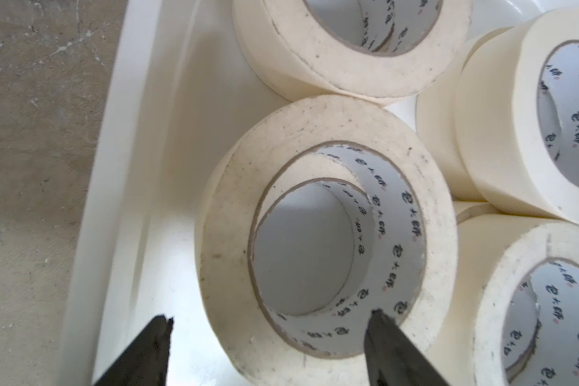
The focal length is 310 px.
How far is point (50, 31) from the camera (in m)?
0.170
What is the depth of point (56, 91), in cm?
16.8
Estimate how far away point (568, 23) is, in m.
0.177
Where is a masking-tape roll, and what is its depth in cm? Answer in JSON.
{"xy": [295, 352], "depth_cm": 11.7}
